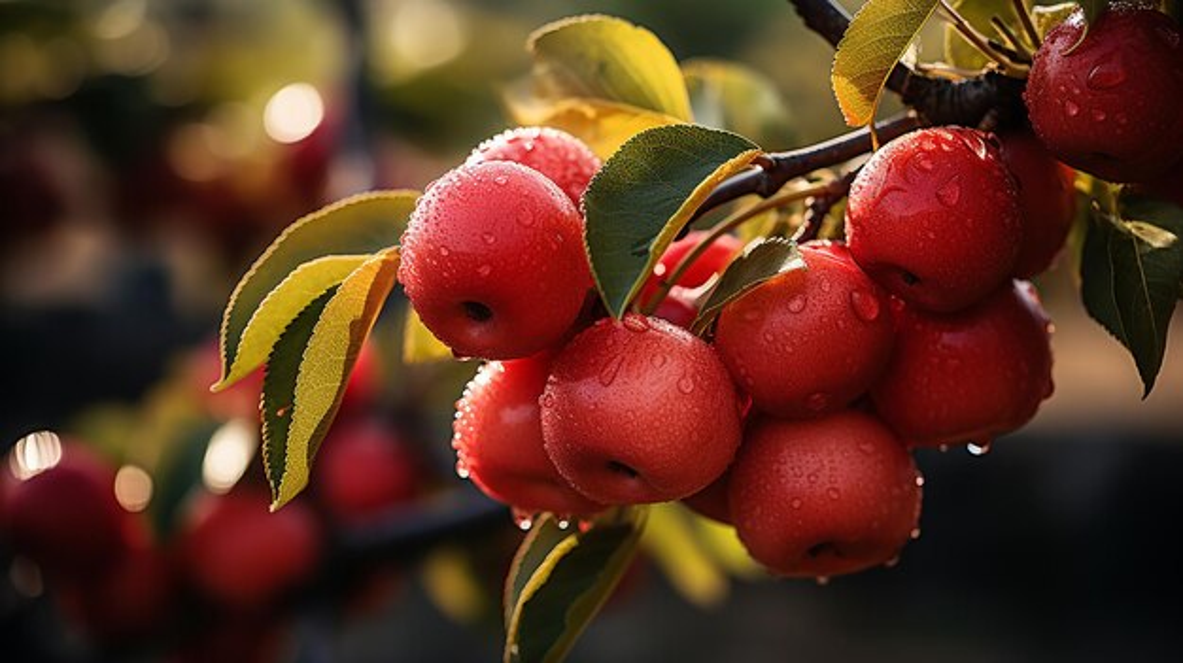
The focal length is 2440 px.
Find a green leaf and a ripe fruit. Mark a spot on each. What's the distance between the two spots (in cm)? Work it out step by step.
Green leaf: pixel (316, 371), depth ≈ 61.1 cm
Ripe fruit: pixel (496, 261), depth ≈ 58.3 cm
Offset across the image ≈ 5.3 cm
Depth offset = 61.1 - 58.3 = 2.8 cm
Distance = √(offset across the image² + depth offset²) = √(5.3² + 2.8²) = 6.0 cm
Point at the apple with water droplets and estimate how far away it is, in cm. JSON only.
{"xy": [639, 412], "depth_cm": 58.5}
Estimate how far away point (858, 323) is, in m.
0.602
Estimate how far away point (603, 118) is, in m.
0.710
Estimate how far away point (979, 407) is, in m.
0.622
